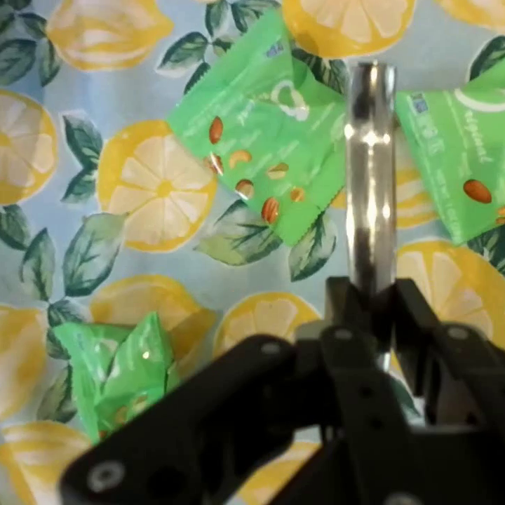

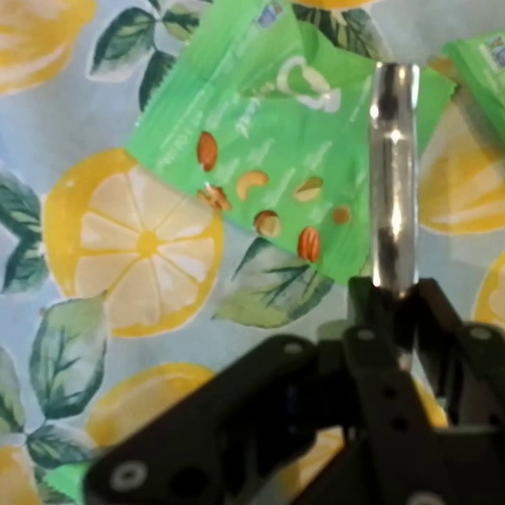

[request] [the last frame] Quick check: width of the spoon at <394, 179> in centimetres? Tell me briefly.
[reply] About 1.4 centimeters.
